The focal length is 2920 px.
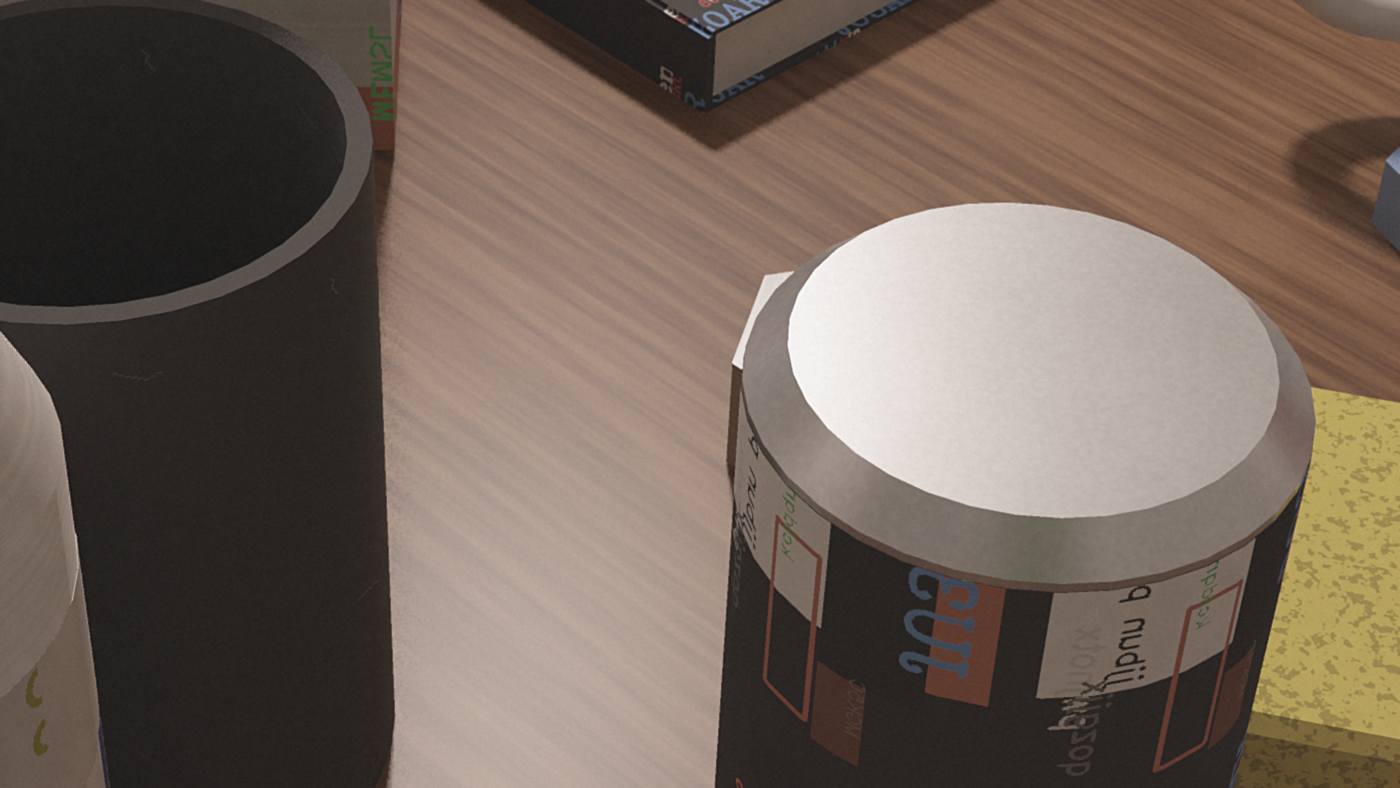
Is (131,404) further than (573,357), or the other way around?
(573,357)

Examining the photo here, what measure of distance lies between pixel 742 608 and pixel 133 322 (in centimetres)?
8.4

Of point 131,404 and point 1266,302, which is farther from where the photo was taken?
point 1266,302

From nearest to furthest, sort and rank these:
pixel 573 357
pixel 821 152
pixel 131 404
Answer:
1. pixel 131 404
2. pixel 573 357
3. pixel 821 152

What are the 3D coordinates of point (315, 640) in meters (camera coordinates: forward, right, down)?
(0.369, -0.049, 0.031)

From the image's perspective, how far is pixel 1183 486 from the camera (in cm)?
25.5

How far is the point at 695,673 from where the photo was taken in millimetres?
420

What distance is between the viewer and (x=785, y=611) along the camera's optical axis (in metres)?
0.269

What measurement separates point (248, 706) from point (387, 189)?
0.158 m

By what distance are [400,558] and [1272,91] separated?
199mm

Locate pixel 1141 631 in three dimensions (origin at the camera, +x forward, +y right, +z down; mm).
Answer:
(256, 39, 21)

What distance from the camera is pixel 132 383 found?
326 mm

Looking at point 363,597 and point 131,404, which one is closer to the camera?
point 131,404

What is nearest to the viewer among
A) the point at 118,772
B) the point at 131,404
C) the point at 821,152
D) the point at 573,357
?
the point at 131,404

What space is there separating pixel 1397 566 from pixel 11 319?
182 mm

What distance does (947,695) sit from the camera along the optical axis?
0.261 meters

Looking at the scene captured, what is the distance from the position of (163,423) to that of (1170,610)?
0.128 m

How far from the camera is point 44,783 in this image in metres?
0.298

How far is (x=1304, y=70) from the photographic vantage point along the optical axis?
545 mm

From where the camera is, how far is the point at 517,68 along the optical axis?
535 mm

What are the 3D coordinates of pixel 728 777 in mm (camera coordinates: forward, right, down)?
(295, 3, 39)

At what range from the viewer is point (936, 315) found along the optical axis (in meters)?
0.271

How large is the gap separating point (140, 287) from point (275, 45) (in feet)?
0.165
